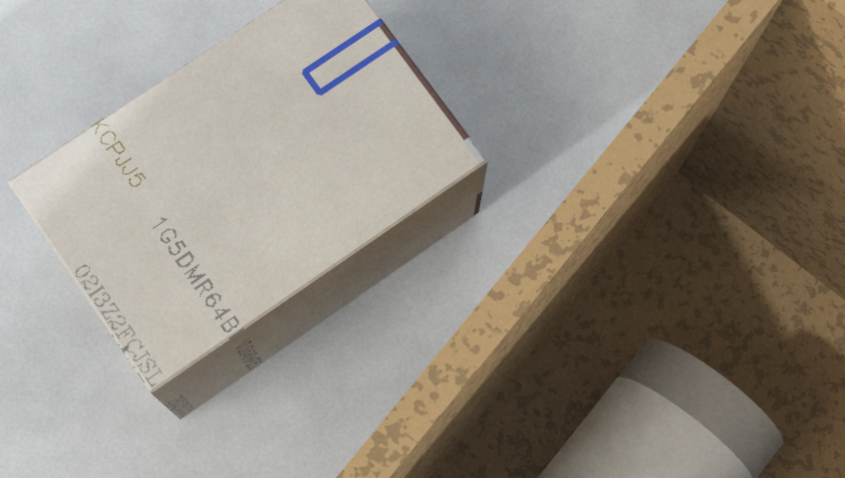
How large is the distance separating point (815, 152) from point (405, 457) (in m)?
0.16

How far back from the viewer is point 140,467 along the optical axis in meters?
0.52

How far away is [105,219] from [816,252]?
0.712 ft

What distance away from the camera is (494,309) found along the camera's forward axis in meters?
0.36

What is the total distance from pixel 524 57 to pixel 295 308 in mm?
126

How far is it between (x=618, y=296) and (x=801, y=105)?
4.67 inches

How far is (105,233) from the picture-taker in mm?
474

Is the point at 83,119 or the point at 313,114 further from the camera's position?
the point at 83,119

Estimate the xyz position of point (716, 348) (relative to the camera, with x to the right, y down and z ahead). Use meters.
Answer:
(0.094, 0.035, 0.530)

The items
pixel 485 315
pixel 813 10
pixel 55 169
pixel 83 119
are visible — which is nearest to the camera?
pixel 485 315

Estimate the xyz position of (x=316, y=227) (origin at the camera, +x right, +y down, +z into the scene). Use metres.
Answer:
(-0.030, -0.003, 0.475)

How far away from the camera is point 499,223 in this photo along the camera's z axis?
0.54m

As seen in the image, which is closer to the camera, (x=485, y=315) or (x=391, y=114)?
(x=485, y=315)

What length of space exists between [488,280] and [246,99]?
0.10 metres

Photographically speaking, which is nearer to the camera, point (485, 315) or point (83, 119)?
point (485, 315)

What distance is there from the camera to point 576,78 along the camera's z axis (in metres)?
0.55

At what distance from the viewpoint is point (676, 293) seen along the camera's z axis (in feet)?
1.75

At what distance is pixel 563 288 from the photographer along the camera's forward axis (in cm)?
43.1

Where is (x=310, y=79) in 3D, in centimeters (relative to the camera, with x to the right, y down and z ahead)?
(-3.3, -4.7, 48.5)

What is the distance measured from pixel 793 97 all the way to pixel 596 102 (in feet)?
0.41

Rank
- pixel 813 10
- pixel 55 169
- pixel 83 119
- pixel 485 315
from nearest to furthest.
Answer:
pixel 485 315 < pixel 813 10 < pixel 55 169 < pixel 83 119

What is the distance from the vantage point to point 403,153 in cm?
48.0

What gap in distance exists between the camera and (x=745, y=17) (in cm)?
37.8
